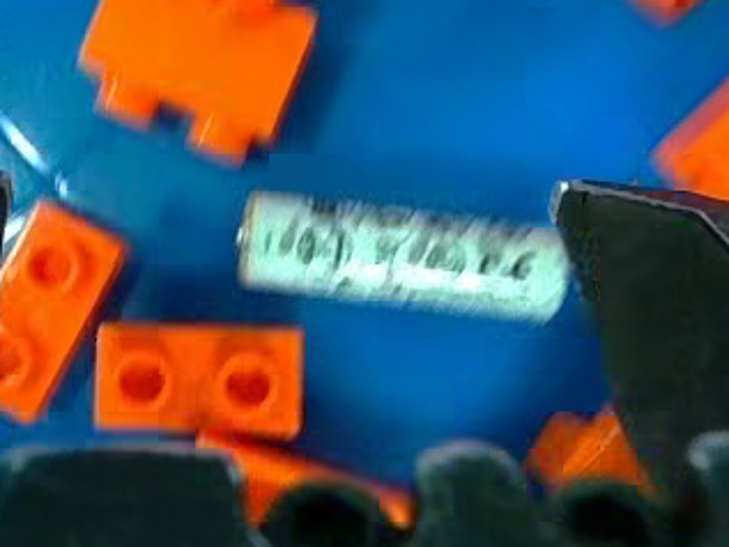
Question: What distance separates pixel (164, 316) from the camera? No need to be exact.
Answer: roughly 13 centimetres

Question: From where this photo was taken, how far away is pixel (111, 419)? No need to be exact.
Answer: roughly 12 centimetres

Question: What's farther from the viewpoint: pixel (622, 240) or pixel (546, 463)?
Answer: pixel (546, 463)

